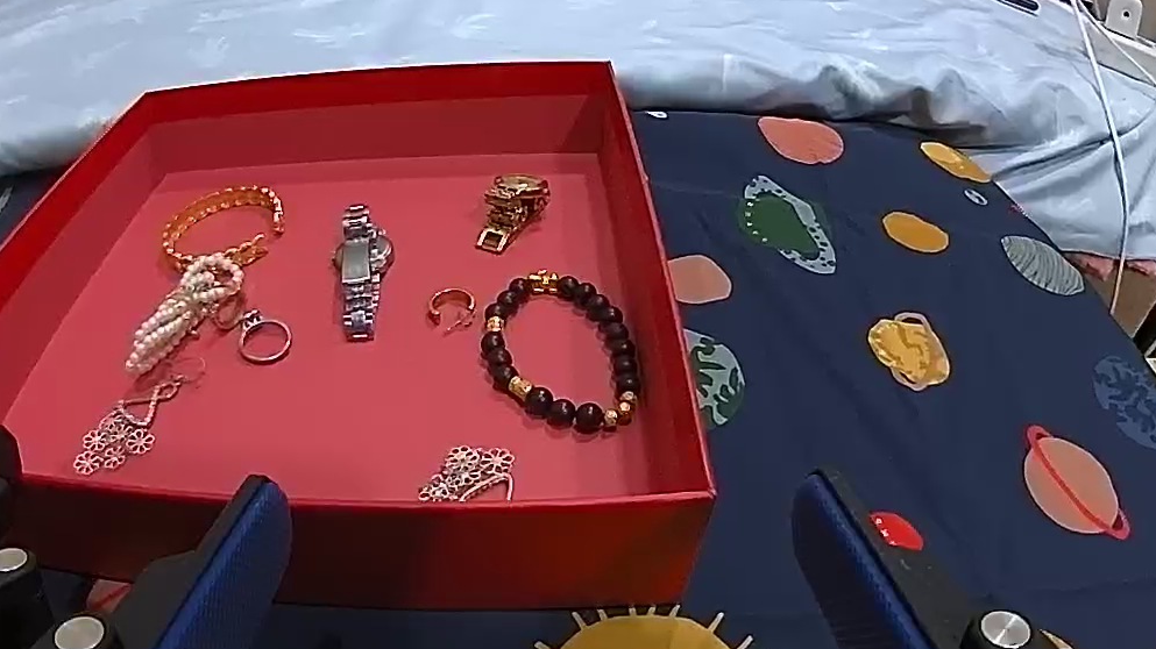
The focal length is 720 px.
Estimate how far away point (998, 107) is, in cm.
38.4
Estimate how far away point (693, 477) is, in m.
0.156
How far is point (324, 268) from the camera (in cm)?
28.4
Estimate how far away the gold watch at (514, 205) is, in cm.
30.4
